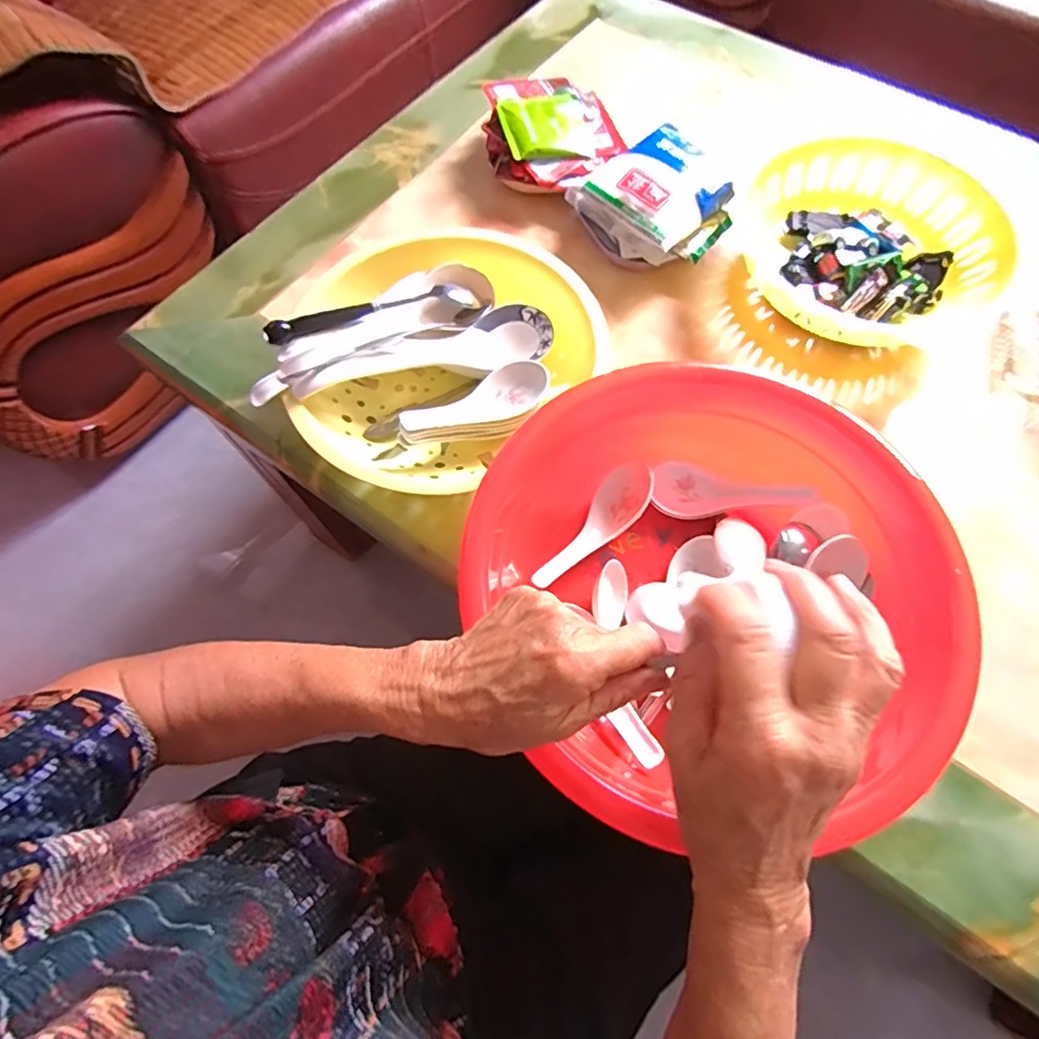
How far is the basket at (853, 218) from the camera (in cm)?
53.0
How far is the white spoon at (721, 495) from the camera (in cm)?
43.5
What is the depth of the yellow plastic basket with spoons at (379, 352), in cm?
47.8
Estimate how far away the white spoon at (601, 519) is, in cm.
43.4
